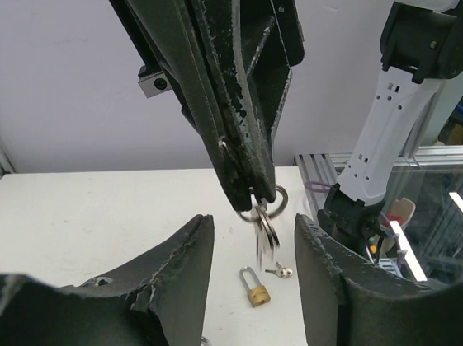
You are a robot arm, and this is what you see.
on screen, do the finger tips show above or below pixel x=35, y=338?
above
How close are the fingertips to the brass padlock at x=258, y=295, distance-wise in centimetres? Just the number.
39.8
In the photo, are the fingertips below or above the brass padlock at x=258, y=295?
above
